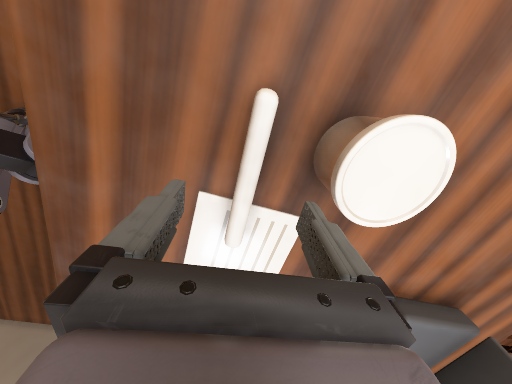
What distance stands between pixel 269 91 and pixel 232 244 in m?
0.167

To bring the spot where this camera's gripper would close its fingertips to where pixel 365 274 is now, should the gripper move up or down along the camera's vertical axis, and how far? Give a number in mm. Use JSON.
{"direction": "down", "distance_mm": 28}

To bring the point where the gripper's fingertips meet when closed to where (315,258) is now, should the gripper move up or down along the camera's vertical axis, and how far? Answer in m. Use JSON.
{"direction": "down", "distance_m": 0.032}

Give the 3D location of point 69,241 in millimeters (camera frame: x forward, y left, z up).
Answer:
(242, 241, -64)

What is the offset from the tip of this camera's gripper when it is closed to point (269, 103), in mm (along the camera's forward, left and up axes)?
(10, -21, 89)

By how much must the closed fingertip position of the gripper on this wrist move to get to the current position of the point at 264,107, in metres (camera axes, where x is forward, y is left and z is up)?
(0.011, -0.016, 0.086)

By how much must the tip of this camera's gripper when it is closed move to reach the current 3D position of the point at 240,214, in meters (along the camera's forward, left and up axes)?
(0.055, 0.008, -0.014)

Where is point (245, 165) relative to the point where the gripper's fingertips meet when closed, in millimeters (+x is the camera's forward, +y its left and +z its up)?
(33, 1, 38)

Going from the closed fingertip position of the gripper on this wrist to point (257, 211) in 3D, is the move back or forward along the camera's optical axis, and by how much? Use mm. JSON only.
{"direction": "forward", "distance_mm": 80}

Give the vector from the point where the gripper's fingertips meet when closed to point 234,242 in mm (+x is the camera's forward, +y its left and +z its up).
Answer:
(71, 17, -49)

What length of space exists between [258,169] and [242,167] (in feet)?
0.053

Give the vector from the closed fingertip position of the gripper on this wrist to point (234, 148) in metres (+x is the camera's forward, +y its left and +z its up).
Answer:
(0.048, 0.014, 0.058)

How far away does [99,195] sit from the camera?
21.6 centimetres

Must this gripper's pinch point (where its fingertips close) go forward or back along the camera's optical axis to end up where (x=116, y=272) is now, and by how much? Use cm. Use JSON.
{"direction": "back", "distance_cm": 9.8}

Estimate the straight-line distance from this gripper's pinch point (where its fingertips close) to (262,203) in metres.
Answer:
0.081

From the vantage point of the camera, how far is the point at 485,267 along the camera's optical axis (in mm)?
306

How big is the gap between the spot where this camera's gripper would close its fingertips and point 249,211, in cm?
6.2

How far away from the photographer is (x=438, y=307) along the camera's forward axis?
1.072 ft

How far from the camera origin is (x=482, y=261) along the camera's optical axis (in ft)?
0.983
